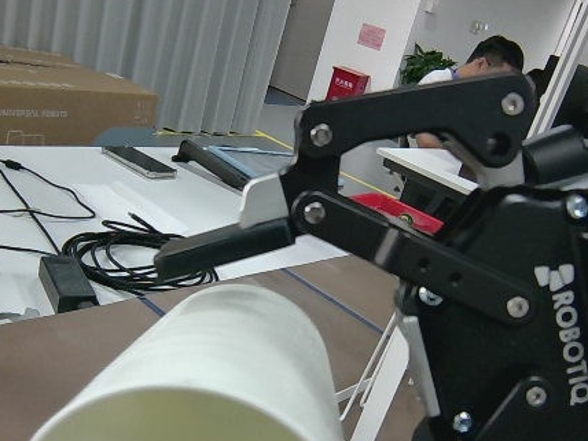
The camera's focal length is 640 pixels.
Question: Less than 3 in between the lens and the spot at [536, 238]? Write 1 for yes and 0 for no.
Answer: 0

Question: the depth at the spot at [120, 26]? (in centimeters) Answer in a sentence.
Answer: Seen from the camera, the spot at [120, 26] lies at a depth of 388.5 cm.

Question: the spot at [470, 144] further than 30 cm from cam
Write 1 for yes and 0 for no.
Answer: 0

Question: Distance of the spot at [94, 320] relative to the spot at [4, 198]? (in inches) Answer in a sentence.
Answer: Between the spot at [4, 198] and the spot at [94, 320], the distance is 19.4 in.

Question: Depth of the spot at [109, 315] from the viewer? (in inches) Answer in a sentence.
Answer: Looking through the camera, the spot at [109, 315] is about 25.8 in away.

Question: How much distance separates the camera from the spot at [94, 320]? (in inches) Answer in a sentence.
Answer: From the lens, the spot at [94, 320] is about 25.2 in away.

